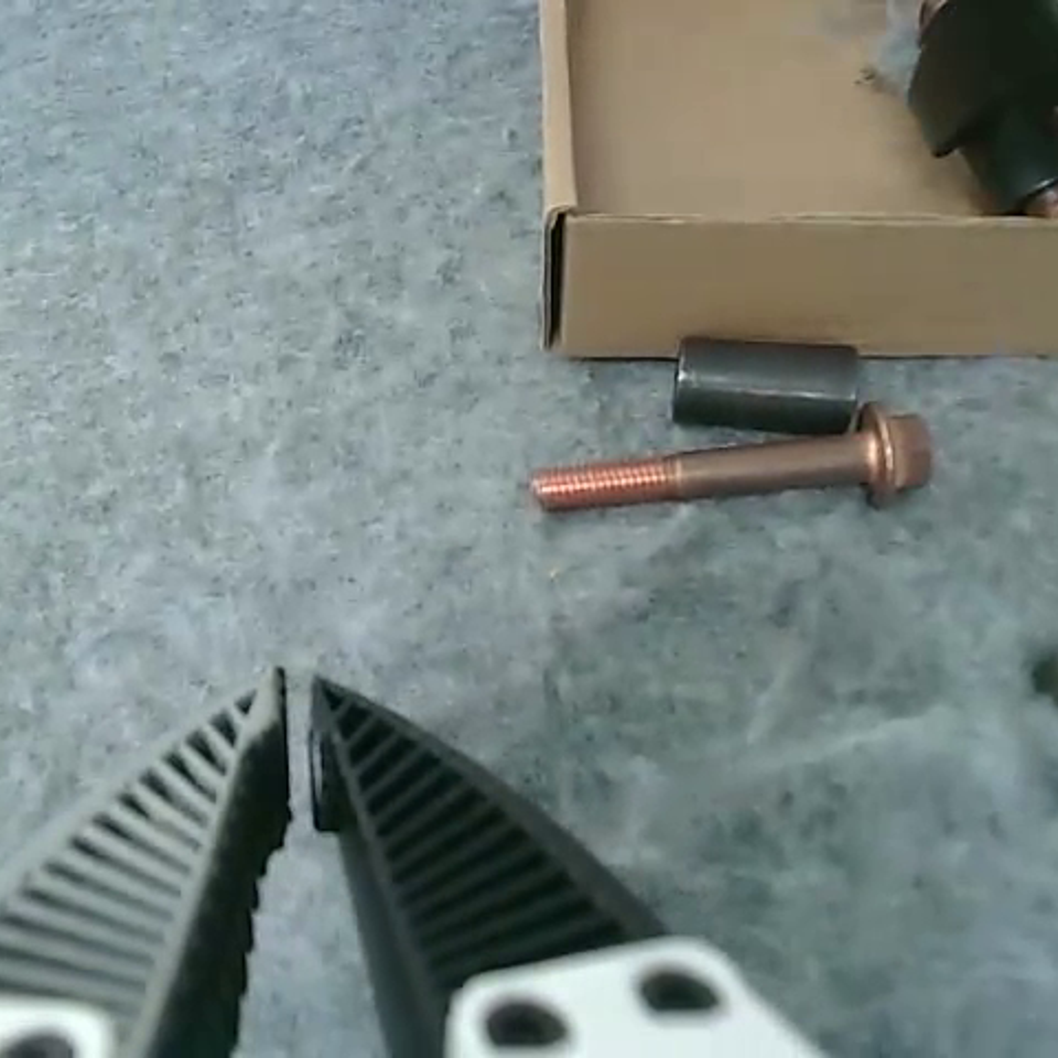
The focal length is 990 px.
Query: Determine whether the sleeve is wider than 34 millimetres. Return JSON.
Result: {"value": false}
Query: Checking: how far is the sleeve located at (x=765, y=386) from the loose bolt located at (x=724, y=468) (mm)? Return JSON.
Result: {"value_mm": 20}
Query: How far away does the loose bolt sit from the point where this was shot (mm)? Return JSON.
Result: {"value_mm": 201}
